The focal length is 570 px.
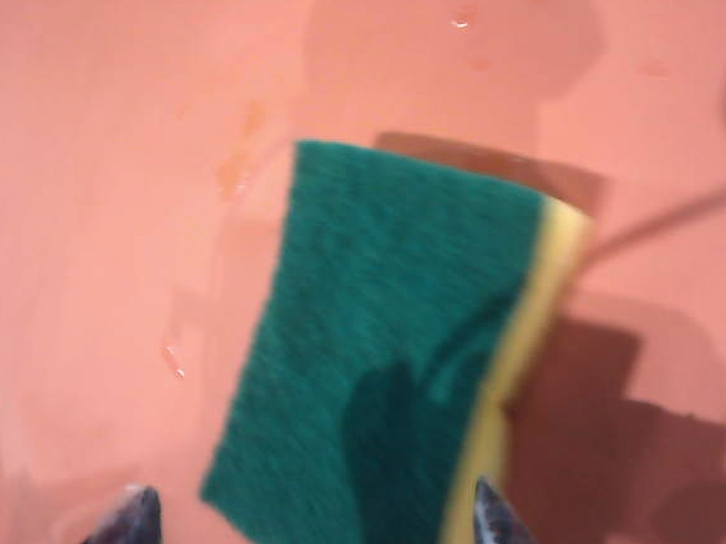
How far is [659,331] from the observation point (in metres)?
0.123

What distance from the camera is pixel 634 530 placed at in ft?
0.401

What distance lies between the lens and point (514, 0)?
0.149 metres

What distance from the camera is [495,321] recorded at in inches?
4.82

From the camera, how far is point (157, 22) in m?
0.241

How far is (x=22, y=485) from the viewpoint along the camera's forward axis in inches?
10.54

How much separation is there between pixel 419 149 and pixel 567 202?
0.148 ft

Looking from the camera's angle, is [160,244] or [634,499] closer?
[634,499]

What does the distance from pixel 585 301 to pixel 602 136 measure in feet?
0.126

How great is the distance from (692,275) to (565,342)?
30mm

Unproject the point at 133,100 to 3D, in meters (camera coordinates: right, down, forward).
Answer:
(-0.098, -0.073, 0.247)

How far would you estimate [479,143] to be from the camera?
0.151 m

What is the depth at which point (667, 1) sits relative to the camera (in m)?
0.128

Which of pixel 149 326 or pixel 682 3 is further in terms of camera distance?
pixel 149 326

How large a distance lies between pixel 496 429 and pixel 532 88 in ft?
0.276

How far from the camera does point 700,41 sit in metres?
0.123

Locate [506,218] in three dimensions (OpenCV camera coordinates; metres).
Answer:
(0.031, -0.011, 0.121)

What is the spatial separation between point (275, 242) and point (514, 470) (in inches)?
3.98

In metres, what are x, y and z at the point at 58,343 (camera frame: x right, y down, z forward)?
(-0.136, 0.032, 0.261)

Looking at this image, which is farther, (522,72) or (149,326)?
(149,326)

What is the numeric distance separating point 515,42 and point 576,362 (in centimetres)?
8.3
